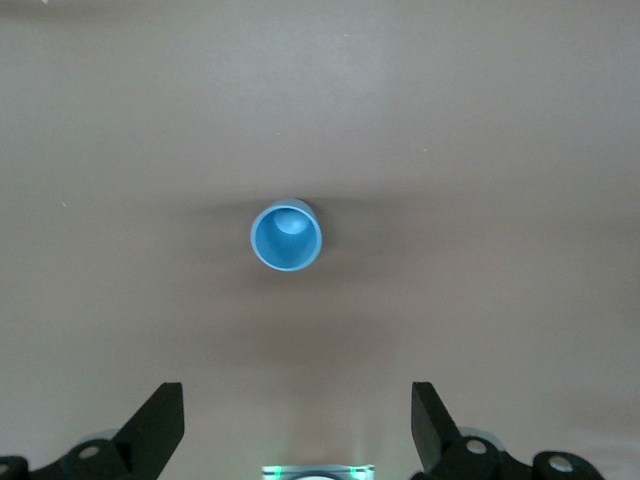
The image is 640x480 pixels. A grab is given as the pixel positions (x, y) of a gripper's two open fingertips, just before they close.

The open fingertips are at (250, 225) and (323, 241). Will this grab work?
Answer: Yes

